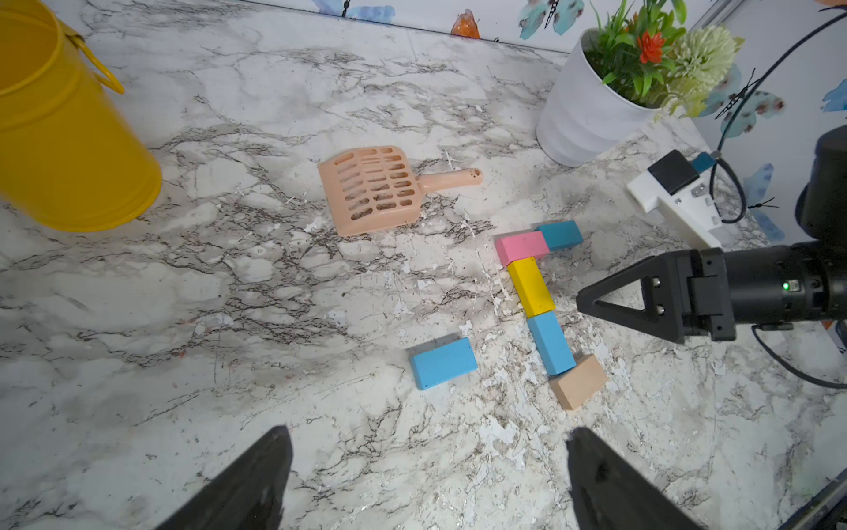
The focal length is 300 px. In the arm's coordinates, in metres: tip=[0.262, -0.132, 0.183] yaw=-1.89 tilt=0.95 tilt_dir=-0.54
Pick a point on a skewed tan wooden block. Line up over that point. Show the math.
Skewed tan wooden block: at (583, 380)
Spot straight below the gripper: (366, 428)
Gap right in the picture ≈ 0.213 m
Gap up in the picture ≈ 0.040 m
Picture right, in the arm's axes = (cos(yaw), sin(yaw)) = (cos(-1.89), sin(-1.89)) = (-0.314, -0.949)
Picture up, in the arm's axes = (-sin(yaw), cos(yaw)) = (0.949, -0.314)
Move = gap right * picture right + gap up * picture up = 0.213 * (-0.314, -0.949) + 0.040 * (0.949, -0.314) = (-0.029, -0.215) m
Goal = tip + move = (0.262, -0.132) + (-0.029, -0.215) = (0.233, -0.347) m
Length of the move = sqrt((-0.029)^2 + (-0.215)^2) = 0.217 m
Already lined up (within 0.02 m)? 0.217 >= 0.02, so no
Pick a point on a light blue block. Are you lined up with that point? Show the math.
Light blue block: at (448, 361)
Spot straight below the gripper: (366, 428)
Gap right in the picture ≈ 0.068 m
Gap up in the picture ≈ 0.051 m
Picture right, in the arm's axes = (cos(yaw), sin(yaw)) = (cos(-1.89), sin(-1.89)) = (-0.314, -0.949)
Picture up, in the arm's axes = (-sin(yaw), cos(yaw)) = (0.949, -0.314)
Move = gap right * picture right + gap up * picture up = 0.068 * (-0.314, -0.949) + 0.051 * (0.949, -0.314) = (0.027, -0.081) m
Goal = tip + move = (0.262, -0.132) + (0.027, -0.081) = (0.289, -0.213) m
Length of the move = sqrt(0.027^2 + (-0.081)^2) = 0.085 m
Lined up (within 0.02 m)? 0.085 >= 0.02, so no
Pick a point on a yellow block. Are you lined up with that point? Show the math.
Yellow block: at (525, 273)
Spot straight below the gripper: (366, 428)
Gap right in the picture ≈ 0.158 m
Gap up in the picture ≈ 0.143 m
Picture right, in the arm's axes = (cos(yaw), sin(yaw)) = (cos(-1.89), sin(-1.89)) = (-0.314, -0.949)
Picture up, in the arm's axes = (-sin(yaw), cos(yaw)) = (0.949, -0.314)
Move = gap right * picture right + gap up * picture up = 0.158 * (-0.314, -0.949) + 0.143 * (0.949, -0.314) = (0.086, -0.195) m
Goal = tip + move = (0.262, -0.132) + (0.086, -0.195) = (0.348, -0.327) m
Length of the move = sqrt(0.086^2 + (-0.195)^2) = 0.213 m
Lined up (within 0.02 m)? 0.213 >= 0.02, so no
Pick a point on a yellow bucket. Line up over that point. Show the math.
Yellow bucket: at (80, 175)
Spot straight below the gripper: (366, 428)
Gap right in the picture ≈ -0.217 m
Gap up in the picture ≈ 0.150 m
Picture right, in the arm's axes = (cos(yaw), sin(yaw)) = (cos(-1.89), sin(-1.89)) = (-0.314, -0.949)
Picture up, in the arm's axes = (-sin(yaw), cos(yaw)) = (0.949, -0.314)
Move = gap right * picture right + gap up * picture up = -0.217 * (-0.314, -0.949) + 0.150 * (0.949, -0.314) = (0.210, 0.159) m
Goal = tip + move = (0.262, -0.132) + (0.210, 0.159) = (0.472, 0.027) m
Length of the move = sqrt(0.210^2 + 0.159^2) = 0.263 m
Already lined up (within 0.02 m)? 0.263 >= 0.02, so no
